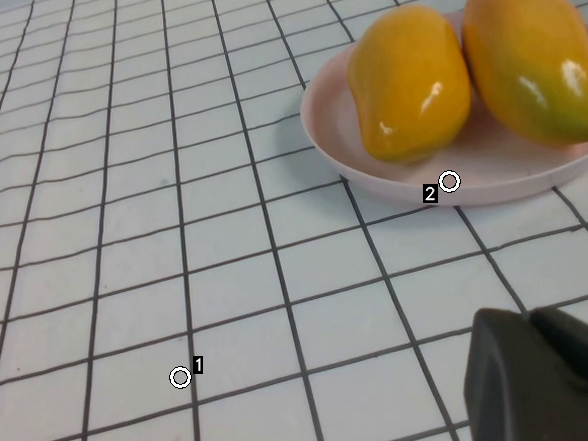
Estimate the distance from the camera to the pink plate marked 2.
13.0 in.
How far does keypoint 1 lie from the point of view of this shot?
10.8 in.
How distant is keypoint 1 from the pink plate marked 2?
6.8 in.
